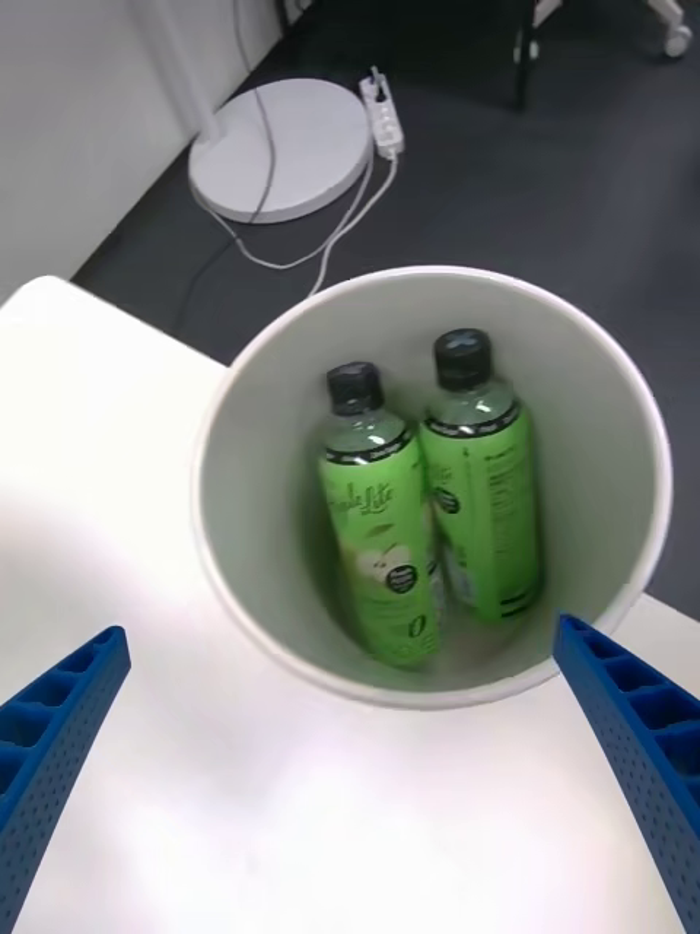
Teleop here, how wide is the bottle at 379,529 so I can set the jaws (inches)? Leave out the unit. -> 2.4
